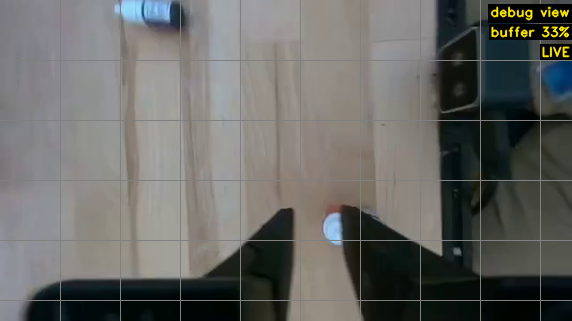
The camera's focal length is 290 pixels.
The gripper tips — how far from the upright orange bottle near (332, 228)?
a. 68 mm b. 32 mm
a
